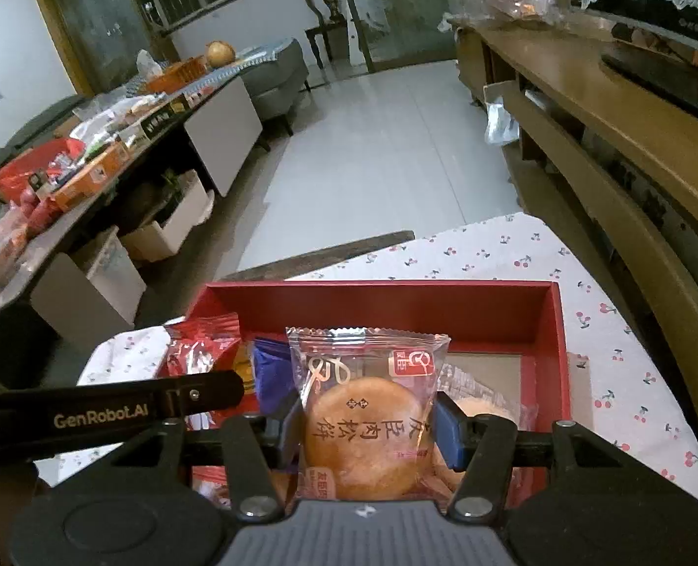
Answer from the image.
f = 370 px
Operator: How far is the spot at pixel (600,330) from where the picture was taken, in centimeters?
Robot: Roughly 24.3 centimeters from the viewpoint.
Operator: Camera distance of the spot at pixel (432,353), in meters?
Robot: The depth is 0.134 meters.
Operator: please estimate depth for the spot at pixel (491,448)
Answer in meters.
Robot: 0.074 meters, roughly.
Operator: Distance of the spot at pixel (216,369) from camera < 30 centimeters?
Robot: Yep.
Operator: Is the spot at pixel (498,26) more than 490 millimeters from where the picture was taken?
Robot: Yep.
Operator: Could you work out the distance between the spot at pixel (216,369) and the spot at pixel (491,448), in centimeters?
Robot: roughly 13.7 centimeters
